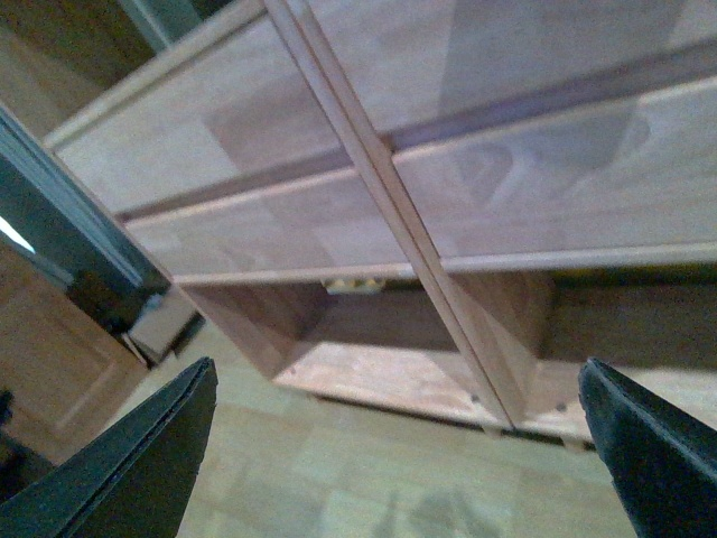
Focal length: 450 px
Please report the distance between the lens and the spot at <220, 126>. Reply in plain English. Roughly 501 mm.
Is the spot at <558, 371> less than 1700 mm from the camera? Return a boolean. True
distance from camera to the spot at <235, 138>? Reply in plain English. Roughly 506 mm from the viewpoint.
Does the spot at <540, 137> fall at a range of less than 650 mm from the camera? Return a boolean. True
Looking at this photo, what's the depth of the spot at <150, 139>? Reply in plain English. About 576 mm from the camera.
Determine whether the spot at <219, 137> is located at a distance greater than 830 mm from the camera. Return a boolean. False
